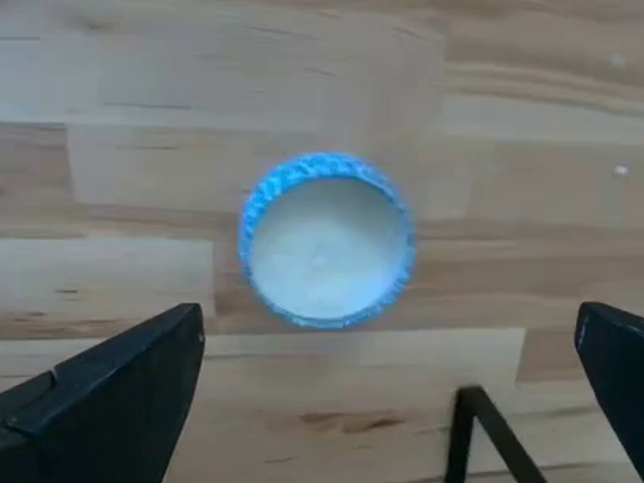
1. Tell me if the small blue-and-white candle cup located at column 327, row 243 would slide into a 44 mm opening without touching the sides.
nope
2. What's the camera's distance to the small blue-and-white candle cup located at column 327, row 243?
0.187 m
